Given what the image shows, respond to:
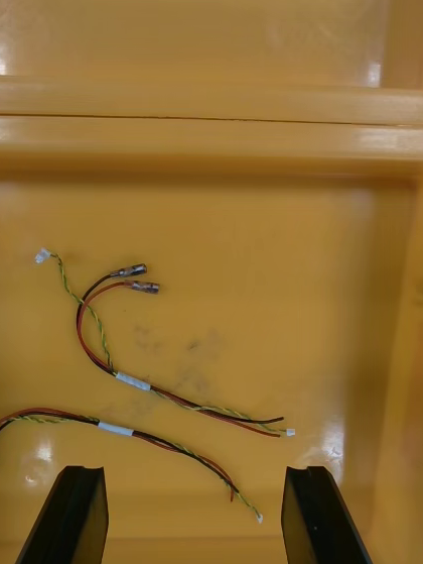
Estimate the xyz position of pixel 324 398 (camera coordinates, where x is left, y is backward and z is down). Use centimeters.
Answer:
(-7.9, -27.8, 8.1)

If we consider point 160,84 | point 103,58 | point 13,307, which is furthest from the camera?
point 13,307

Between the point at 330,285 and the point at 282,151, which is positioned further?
the point at 330,285

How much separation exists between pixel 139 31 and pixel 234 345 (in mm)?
194

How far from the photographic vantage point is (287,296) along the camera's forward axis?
26.0 cm

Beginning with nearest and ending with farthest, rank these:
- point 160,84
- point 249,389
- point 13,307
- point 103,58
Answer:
1. point 160,84
2. point 103,58
3. point 13,307
4. point 249,389

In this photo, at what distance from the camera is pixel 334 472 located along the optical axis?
293 mm

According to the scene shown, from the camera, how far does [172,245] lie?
246mm

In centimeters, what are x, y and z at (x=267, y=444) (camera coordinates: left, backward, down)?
(-4.0, -28.2, 11.5)

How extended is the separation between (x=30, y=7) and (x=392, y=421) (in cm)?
33.9

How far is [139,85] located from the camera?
6.58 inches

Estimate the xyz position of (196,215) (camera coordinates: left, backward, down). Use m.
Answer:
(0.009, -0.243, -0.041)

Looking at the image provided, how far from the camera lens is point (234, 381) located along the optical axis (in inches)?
10.61

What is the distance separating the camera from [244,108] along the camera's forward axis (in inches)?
6.77

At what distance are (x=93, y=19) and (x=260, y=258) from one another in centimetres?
16.5

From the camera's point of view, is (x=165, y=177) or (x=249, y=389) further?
(x=249, y=389)

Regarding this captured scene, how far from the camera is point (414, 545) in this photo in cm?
25.5

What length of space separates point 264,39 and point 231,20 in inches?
0.84

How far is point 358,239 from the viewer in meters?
0.26

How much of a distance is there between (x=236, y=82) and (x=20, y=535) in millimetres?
343

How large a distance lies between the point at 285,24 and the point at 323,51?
2.7cm

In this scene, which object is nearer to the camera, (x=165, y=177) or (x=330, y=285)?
(x=165, y=177)

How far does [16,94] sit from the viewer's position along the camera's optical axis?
0.537 feet
